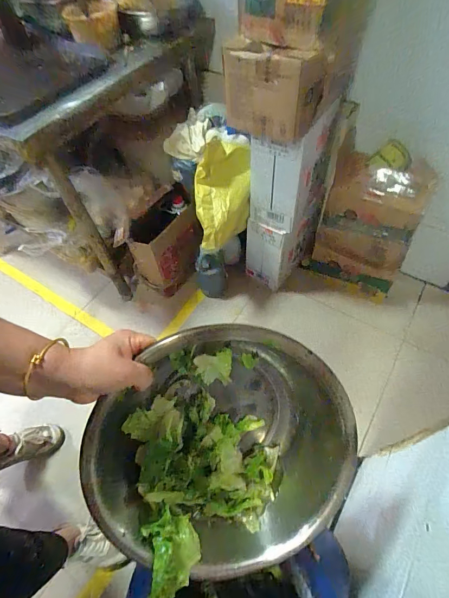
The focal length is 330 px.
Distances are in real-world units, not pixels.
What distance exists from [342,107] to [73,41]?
2.744ft

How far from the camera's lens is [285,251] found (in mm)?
1375

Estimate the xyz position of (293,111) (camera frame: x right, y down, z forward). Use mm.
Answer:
(167, -458, 805)

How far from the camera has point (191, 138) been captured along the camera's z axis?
1080 millimetres

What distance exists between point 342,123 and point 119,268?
935 mm

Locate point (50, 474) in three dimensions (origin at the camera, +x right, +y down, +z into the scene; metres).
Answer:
(-0.559, 0.566, 1.062)

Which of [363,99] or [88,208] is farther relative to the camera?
[88,208]

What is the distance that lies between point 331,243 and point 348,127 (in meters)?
0.397

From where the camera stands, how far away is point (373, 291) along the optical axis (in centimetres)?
132.7

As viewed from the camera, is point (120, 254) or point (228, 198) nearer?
point (228, 198)

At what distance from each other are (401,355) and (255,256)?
670 mm

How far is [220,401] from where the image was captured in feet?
1.771

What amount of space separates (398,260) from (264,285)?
0.522 meters

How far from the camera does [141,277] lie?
4.445 ft

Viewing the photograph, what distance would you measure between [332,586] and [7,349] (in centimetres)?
69.8

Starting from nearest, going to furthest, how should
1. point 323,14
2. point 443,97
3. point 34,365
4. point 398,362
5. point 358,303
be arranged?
point 34,365, point 323,14, point 443,97, point 398,362, point 358,303

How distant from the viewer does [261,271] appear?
1.375 metres

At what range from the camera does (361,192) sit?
3.442ft

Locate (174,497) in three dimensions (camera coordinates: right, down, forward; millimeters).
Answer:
(-75, 299, 496)

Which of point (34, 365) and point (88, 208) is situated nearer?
point (34, 365)

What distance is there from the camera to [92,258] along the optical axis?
4.059 feet

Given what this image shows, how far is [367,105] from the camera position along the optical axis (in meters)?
1.032

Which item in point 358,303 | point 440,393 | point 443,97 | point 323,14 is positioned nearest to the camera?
point 323,14
